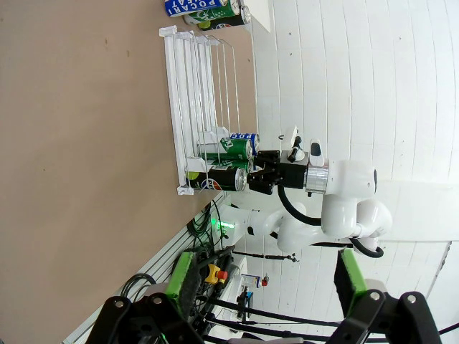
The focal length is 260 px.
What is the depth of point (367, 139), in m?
1.789
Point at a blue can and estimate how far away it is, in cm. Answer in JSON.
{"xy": [254, 137], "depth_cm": 67.4}
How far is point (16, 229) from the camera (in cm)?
24.1
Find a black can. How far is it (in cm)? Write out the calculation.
Position in the image: (225, 178)
Edge pixels: (187, 176), (246, 179)
Size in pixels = √((246 − 187)² + (179 − 176)²) = 59 px
Actual size ≈ 13.5 cm
Depth = focal length × actual size / size in pixels = 260 × 13.5 / 59 = 59.5 cm
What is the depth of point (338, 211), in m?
0.595
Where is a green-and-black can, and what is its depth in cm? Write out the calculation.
Position in the image: (232, 148)
Edge pixels: (200, 147), (251, 149)
Size in pixels = √((251 − 200)² + (149 − 147)²) = 51 px
Actual size ≈ 12.9 cm
Depth = focal length × actual size / size in pixels = 260 × 12.9 / 51 = 65.8 cm
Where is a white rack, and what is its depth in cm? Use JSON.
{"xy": [191, 64], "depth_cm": 60.4}
